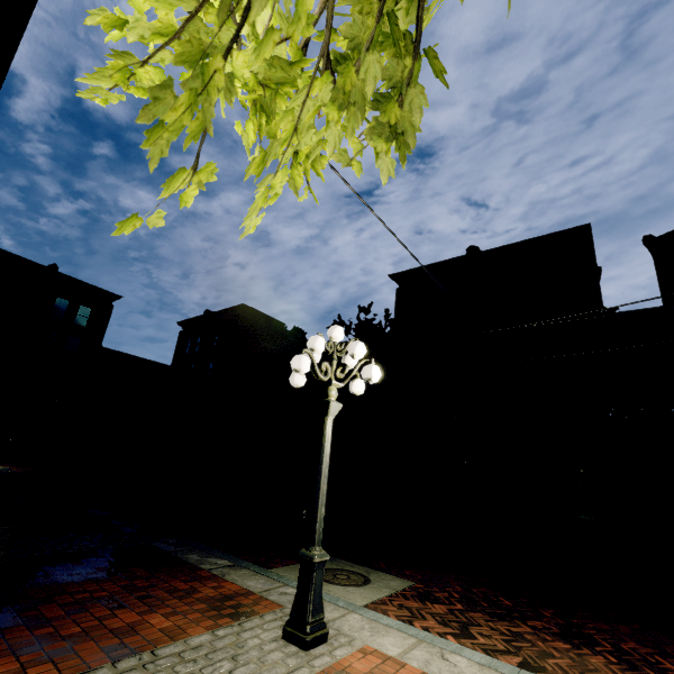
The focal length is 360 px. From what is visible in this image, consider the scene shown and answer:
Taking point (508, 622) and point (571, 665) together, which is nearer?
point (571, 665)

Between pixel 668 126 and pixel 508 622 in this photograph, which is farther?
pixel 668 126

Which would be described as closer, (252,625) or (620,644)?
(252,625)

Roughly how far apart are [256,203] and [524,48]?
356 ft

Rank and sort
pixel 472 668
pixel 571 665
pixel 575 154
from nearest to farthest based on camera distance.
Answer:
pixel 472 668
pixel 571 665
pixel 575 154

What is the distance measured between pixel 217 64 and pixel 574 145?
102 m

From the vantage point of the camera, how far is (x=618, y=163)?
7426 cm

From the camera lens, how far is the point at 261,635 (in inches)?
153

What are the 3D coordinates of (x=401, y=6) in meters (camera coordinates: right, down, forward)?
(0.17, -0.86, 0.95)

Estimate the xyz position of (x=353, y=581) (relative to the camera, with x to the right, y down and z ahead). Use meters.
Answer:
(0.28, 4.43, 6.49)

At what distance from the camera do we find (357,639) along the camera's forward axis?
13.3 feet

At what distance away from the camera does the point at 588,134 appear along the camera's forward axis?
77.0 m

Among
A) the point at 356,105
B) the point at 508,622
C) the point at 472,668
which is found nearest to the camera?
the point at 356,105

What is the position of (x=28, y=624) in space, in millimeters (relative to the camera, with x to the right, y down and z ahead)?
(-3211, 2980, 3626)

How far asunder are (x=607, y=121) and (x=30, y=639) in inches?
4037

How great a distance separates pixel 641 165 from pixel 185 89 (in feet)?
322

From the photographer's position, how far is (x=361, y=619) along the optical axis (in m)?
4.60

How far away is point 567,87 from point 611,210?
91.4 feet

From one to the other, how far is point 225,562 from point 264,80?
7258 mm

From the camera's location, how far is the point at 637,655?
191 inches

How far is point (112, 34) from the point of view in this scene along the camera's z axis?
1.01m

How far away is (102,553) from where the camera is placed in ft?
20.1

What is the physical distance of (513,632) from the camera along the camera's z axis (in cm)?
511
